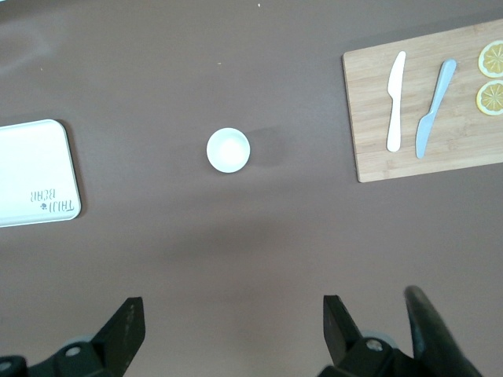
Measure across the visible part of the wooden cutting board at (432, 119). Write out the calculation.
Physical size ≈ 24.0 cm
Edges: (421, 37), (440, 170)
Apparent size = √((440 - 421)² + (170 - 37)²) = 134 px
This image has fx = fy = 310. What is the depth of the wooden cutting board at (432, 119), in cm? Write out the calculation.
Distance from the camera = focal length × physical size / apparent size = 310 × 24.0 / 134 = 55.5 cm
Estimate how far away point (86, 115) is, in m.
0.638
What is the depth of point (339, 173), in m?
0.590
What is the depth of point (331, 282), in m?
0.624
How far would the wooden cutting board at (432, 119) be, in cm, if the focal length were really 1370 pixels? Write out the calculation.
Distance from the camera = focal length × physical size / apparent size = 1370 × 24.0 / 134 = 245.4 cm
